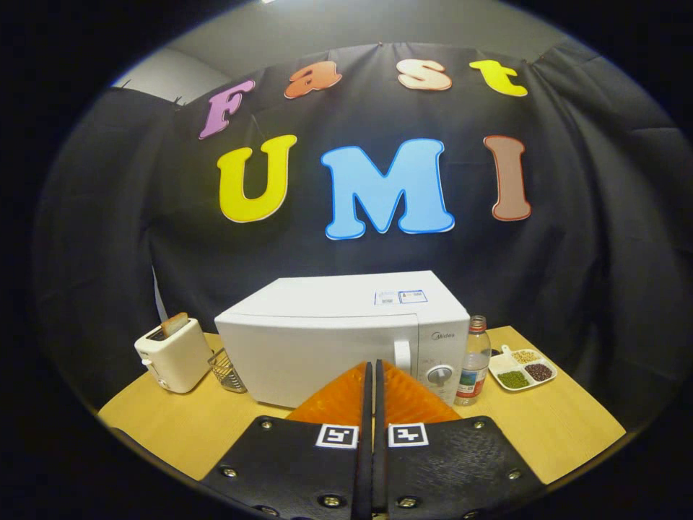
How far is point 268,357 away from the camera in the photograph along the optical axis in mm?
335

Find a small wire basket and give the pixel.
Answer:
(227, 370)

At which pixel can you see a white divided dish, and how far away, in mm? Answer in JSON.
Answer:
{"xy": [522, 369], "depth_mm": 368}

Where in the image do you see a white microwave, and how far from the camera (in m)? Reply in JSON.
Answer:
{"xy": [335, 336], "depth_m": 0.304}

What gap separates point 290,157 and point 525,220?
742mm

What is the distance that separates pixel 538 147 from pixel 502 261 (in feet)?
1.509

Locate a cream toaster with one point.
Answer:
(173, 354)

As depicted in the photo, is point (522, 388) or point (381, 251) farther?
point (381, 251)

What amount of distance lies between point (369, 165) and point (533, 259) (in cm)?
58.1

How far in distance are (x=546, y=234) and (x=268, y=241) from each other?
860 mm

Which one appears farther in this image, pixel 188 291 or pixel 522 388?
pixel 188 291

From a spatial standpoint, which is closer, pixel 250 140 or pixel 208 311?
pixel 250 140

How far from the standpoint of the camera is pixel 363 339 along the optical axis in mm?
299

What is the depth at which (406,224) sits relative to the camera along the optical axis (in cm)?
60.9

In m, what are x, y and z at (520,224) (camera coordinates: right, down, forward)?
(0.496, -0.124, 0.542)

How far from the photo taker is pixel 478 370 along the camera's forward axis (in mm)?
303

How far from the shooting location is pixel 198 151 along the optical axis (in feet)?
2.413

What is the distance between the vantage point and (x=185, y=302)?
805 millimetres

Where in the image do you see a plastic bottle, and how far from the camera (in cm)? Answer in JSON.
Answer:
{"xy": [474, 360], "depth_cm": 30.4}

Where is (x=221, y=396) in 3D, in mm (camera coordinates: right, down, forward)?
(-323, 368, 423)

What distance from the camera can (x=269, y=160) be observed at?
0.681 metres

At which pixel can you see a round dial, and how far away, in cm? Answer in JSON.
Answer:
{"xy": [440, 375], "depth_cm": 29.0}

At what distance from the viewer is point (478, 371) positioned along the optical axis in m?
0.303
